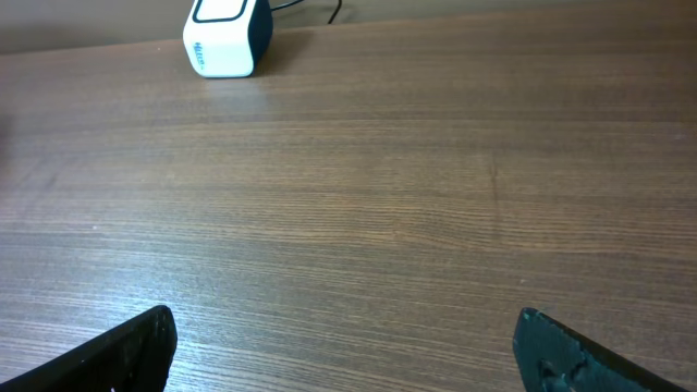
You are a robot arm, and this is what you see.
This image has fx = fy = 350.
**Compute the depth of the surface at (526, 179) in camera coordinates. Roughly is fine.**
0.29 meters

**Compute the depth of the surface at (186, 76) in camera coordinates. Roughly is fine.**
0.48 meters

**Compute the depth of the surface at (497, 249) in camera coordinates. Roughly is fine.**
0.25 meters

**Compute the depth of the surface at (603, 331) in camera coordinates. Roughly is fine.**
0.20 meters

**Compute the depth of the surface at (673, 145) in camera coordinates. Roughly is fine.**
0.29 meters

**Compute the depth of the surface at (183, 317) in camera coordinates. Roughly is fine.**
0.25 meters

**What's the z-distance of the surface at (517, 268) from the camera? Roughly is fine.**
0.24 meters

